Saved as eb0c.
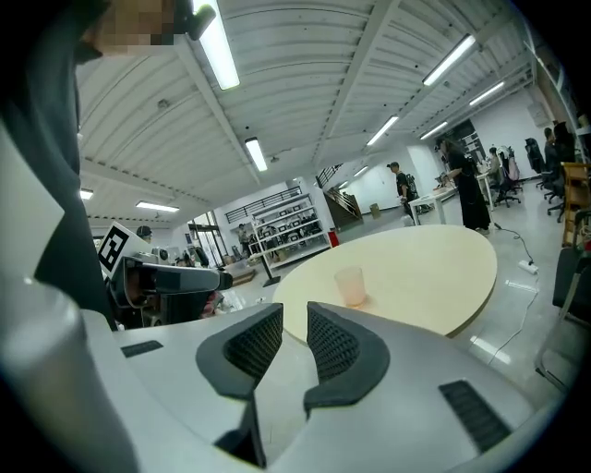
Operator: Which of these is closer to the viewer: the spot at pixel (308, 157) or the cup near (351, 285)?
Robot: The cup near (351, 285), by the look of it.
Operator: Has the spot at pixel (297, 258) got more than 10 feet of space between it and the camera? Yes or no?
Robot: yes
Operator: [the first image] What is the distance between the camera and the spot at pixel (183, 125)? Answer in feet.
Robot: Roughly 4.5 feet.
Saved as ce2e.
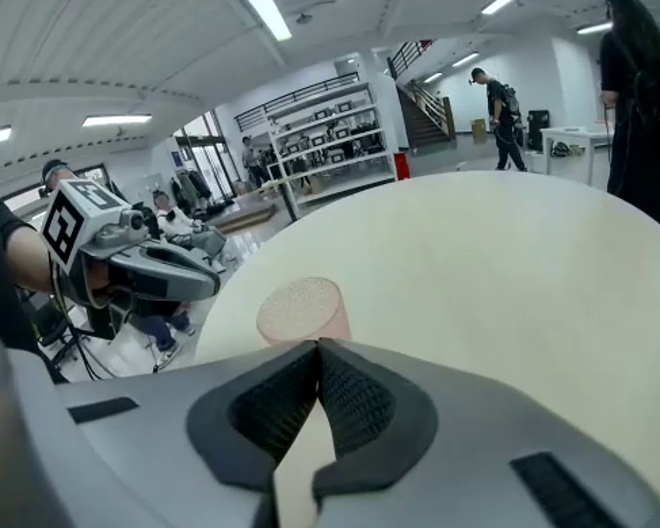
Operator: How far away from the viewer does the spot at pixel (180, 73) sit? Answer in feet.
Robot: Roughly 6.0 feet from the viewpoint.
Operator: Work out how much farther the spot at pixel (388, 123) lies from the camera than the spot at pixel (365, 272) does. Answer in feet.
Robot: Approximately 9.2 feet.
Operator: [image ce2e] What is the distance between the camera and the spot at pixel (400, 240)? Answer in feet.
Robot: The spot at pixel (400, 240) sits about 1.4 feet away.
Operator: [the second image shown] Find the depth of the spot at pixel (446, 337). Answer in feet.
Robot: 0.7 feet.
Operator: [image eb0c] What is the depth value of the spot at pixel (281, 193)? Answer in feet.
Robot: It's about 16.9 feet away.
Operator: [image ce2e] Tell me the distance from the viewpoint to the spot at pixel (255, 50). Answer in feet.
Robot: That's 6.7 feet.
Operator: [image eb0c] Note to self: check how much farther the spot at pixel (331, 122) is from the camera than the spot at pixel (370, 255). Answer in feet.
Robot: Depth difference is 5.8 feet.
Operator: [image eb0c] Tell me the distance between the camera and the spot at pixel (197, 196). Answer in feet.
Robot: It's about 11.8 feet away.
